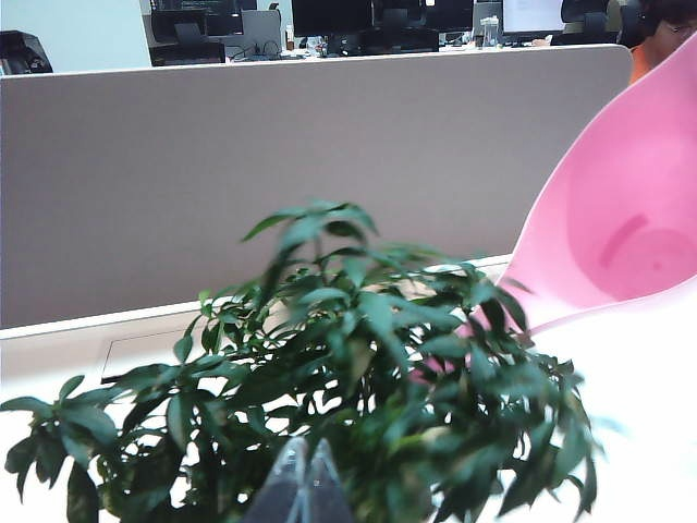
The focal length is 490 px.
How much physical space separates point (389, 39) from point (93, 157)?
8.637ft

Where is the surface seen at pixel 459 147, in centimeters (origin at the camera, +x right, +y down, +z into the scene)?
(14.9, -16.9, 72.6)

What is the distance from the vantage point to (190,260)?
27.83 inches

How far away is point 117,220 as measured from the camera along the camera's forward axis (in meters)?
0.654

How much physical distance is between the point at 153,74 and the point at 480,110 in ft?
1.423

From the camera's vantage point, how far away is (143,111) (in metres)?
0.599

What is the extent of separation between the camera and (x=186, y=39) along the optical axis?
2.917 metres

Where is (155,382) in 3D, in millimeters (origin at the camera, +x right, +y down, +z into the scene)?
(-84, 50, 206)

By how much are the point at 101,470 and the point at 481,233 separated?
2.273 feet

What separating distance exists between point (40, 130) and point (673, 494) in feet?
2.527

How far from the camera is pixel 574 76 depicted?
72.1cm

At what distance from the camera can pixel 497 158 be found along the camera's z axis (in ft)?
2.466

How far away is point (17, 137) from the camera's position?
57.9 centimetres

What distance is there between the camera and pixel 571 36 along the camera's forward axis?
3.338 meters

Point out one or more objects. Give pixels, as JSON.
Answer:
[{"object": "potted plant", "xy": [359, 361]}, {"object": "watering can", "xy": [621, 229]}]

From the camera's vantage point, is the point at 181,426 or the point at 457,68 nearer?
the point at 181,426

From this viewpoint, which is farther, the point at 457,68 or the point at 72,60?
the point at 72,60

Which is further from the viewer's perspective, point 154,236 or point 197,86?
point 154,236
